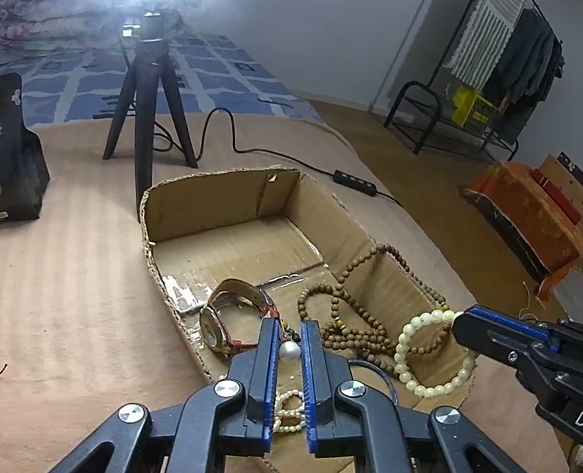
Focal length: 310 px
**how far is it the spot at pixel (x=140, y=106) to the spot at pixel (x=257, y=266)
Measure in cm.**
~19 cm.

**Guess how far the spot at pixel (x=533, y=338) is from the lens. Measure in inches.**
~4 in.

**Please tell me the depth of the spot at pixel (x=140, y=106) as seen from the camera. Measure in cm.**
~24 cm.

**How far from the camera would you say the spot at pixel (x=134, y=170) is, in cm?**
~33 cm.

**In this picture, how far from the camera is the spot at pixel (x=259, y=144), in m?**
~0.46 m.

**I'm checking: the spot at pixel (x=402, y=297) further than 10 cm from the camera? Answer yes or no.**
Yes.

